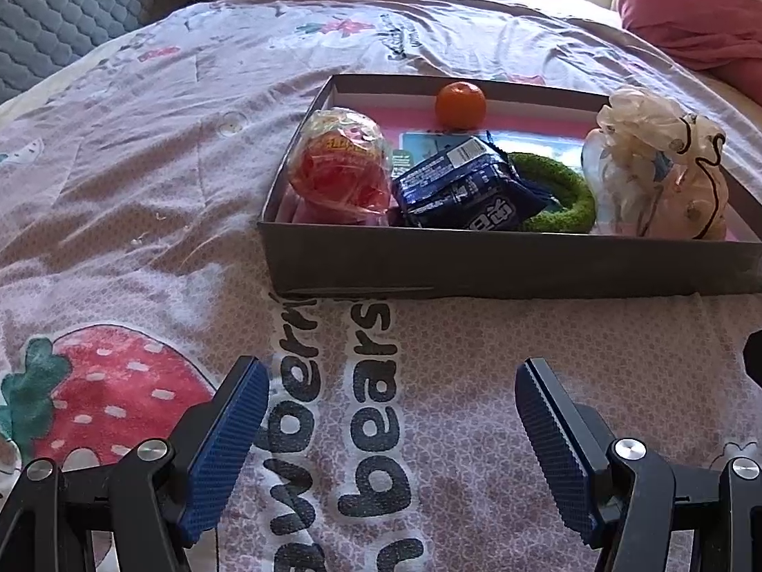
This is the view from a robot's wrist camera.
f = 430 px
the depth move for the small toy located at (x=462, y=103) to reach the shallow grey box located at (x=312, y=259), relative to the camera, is closer
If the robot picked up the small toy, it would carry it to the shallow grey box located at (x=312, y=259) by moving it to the left in the frame.
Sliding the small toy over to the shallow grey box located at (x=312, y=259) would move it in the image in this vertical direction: down.
